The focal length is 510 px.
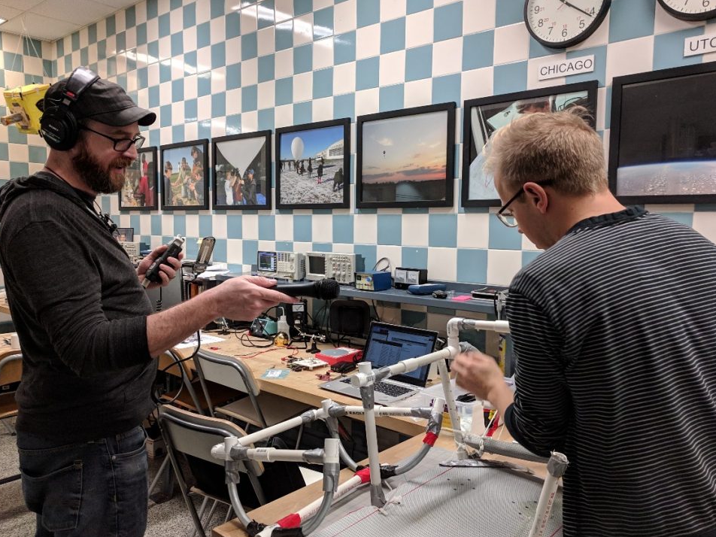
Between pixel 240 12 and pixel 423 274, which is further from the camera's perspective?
pixel 240 12

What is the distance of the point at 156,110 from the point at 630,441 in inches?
170

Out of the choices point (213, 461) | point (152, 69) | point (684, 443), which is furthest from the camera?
point (152, 69)

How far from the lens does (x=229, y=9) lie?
358 cm

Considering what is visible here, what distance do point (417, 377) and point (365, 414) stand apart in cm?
104

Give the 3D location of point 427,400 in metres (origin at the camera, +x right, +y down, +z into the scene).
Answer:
(0.27, 0.51, 1.96)

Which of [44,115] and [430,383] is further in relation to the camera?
[430,383]

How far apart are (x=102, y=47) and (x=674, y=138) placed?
4768mm

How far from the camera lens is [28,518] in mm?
2473

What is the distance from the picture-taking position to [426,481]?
124 cm

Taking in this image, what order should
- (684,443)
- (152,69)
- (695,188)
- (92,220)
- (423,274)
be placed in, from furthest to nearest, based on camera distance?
1. (152,69)
2. (423,274)
3. (695,188)
4. (92,220)
5. (684,443)

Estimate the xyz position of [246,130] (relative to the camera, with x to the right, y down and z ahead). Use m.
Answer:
(-0.77, -0.95, 3.52)

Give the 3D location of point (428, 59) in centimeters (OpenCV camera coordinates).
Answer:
(36, -106, 261)

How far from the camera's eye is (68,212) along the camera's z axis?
1127mm

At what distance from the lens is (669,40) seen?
1.94 m

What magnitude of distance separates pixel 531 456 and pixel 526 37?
1848 millimetres

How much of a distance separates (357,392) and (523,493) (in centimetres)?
93

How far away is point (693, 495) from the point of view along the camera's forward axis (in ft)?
2.60

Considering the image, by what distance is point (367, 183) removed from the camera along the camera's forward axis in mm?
2857

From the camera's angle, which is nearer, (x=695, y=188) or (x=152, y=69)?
(x=695, y=188)

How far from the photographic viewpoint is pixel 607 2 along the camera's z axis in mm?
2046

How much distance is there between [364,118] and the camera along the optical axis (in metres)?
2.84

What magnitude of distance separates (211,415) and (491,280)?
4.90ft
